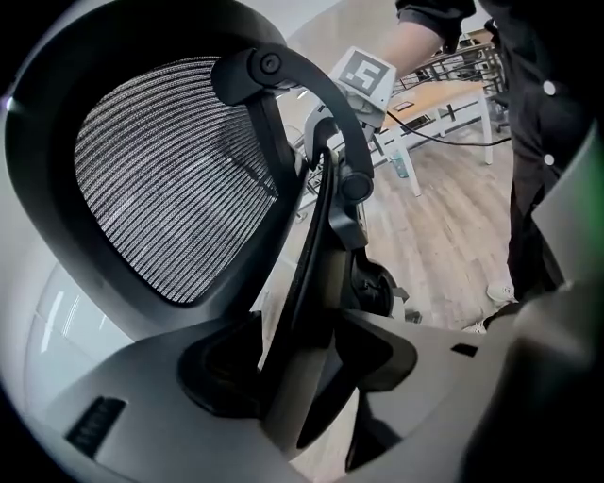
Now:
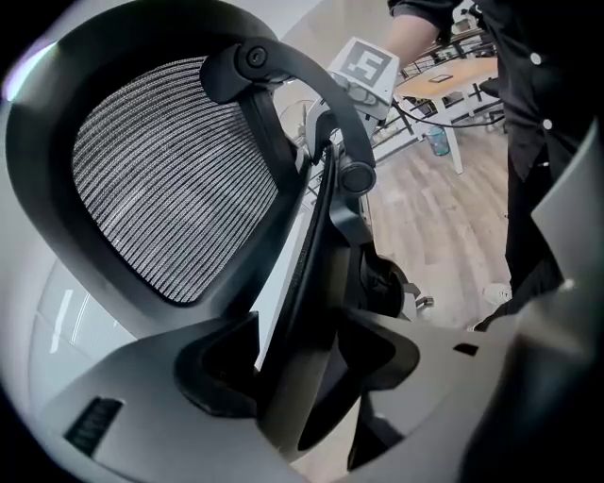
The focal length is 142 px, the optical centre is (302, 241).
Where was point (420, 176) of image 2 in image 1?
[382, 198]
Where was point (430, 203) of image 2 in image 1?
[385, 224]
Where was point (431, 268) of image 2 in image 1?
hidden
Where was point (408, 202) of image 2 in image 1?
[366, 223]
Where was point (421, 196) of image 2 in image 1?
[378, 218]
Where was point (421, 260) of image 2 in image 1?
hidden
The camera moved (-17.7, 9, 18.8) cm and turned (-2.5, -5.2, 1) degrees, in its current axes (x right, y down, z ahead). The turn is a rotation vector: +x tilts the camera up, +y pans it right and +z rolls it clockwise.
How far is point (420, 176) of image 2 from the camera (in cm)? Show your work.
In image 1: (382, 198)
Lens distortion: too large to triangulate
Depth by eye ≈ 103.5 cm
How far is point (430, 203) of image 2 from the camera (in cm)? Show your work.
In image 1: (385, 224)
Lens distortion: too large to triangulate
Depth by eye ≈ 85.8 cm
